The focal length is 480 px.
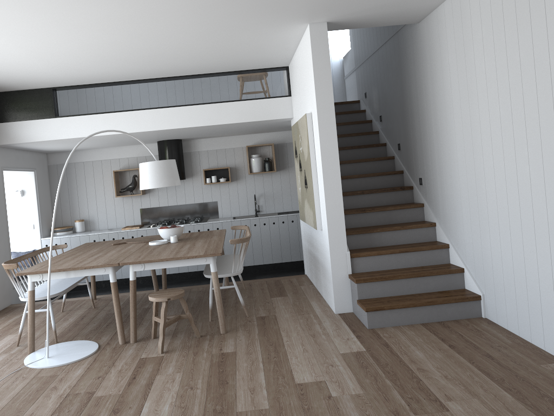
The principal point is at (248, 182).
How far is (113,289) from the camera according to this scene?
4405 mm

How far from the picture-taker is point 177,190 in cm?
828

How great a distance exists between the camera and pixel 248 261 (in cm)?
776

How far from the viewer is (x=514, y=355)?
3.34m

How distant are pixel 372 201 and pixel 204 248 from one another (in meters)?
2.08

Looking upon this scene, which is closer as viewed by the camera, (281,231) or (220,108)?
(220,108)

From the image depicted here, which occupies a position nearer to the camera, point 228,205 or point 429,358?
point 429,358

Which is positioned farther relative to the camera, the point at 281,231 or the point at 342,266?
the point at 281,231

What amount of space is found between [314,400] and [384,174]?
342cm

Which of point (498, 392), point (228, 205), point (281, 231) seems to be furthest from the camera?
point (228, 205)

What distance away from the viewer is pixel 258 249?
7761 mm

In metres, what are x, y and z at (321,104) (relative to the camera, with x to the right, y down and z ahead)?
(0.70, -0.76, 4.66)

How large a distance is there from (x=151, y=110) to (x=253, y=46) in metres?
1.80

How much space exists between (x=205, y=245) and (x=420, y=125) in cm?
266

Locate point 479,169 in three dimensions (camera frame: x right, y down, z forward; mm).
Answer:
(1943, -110, 4035)

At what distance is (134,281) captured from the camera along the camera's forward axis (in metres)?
4.42

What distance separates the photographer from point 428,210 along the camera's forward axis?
5.16 m

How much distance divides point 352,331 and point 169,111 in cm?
373

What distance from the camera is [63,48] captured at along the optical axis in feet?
15.4

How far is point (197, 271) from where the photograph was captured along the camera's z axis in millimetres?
7744

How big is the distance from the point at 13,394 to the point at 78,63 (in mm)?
3386

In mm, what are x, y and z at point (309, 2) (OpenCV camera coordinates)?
(504, -1531, 4072)

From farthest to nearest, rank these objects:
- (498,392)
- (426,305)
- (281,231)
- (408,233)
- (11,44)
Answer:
(281,231) > (408,233) > (11,44) > (426,305) > (498,392)
